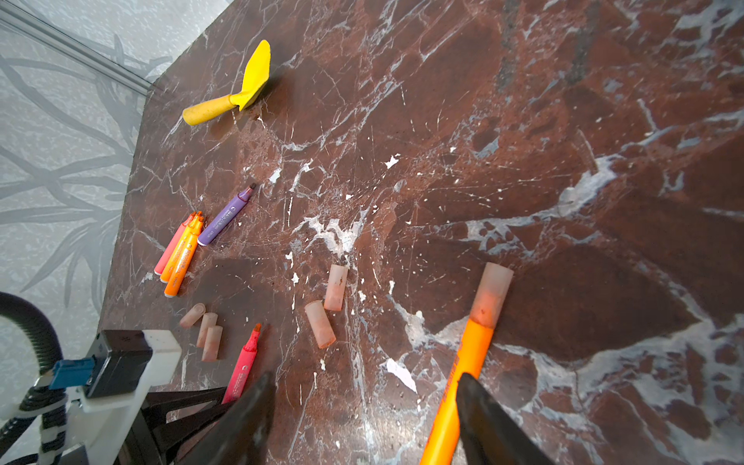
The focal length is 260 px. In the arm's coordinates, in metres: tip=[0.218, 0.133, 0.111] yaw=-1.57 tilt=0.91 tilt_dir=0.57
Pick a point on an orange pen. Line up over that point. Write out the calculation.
Orange pen: pixel (466, 362)
Where the gripper would land: (446, 348)
Gap right in the picture ≈ 0.016 m
Gap up in the picture ≈ -0.005 m
Picture right, in the arm's axes = (cos(yaw), sin(yaw)) = (cos(-1.57), sin(-1.57)) = (0.001, -1.000)
Picture up, in the arm's axes = (-sin(yaw), cos(yaw)) = (1.000, 0.001)
Move = gap right · picture right + gap up · picture up = 0.016 · (0.001, -1.000) + (-0.005) · (1.000, 0.001) = (-0.005, -0.016) m
Target = tip + move = (0.218, 0.133) + (-0.005, -0.016) = (0.213, 0.117) m
Length of the move = √((-0.005)² + (-0.016)²) = 0.017 m
Already lined up (within 0.02 m)? 0.017 < 0.02, so yes
